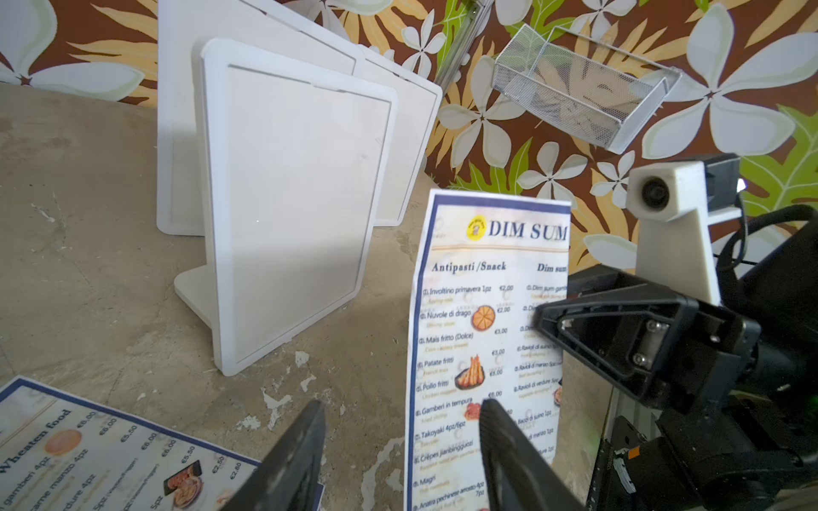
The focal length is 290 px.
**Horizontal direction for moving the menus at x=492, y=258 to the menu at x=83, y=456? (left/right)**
Left

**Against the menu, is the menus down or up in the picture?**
Up

